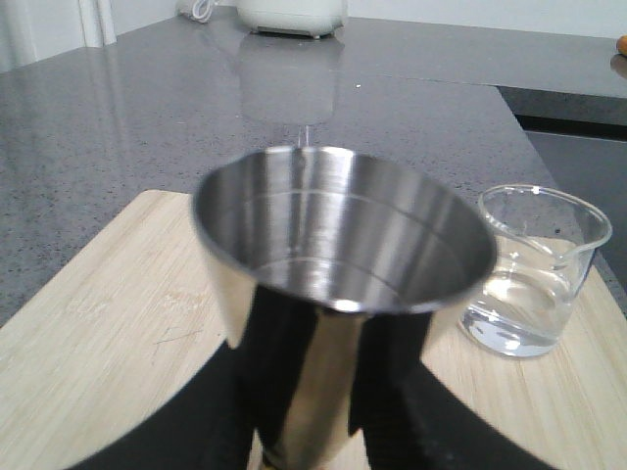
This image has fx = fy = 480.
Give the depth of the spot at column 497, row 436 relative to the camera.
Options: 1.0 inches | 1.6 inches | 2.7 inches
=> 2.7 inches
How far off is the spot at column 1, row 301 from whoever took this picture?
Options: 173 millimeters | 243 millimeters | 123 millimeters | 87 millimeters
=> 243 millimeters
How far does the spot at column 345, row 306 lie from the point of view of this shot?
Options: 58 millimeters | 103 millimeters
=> 58 millimeters
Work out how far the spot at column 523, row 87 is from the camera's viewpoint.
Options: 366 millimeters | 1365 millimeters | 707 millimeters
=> 707 millimeters
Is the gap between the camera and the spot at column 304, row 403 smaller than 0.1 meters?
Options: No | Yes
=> Yes
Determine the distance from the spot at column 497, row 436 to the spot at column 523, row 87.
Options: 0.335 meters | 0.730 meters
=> 0.730 meters
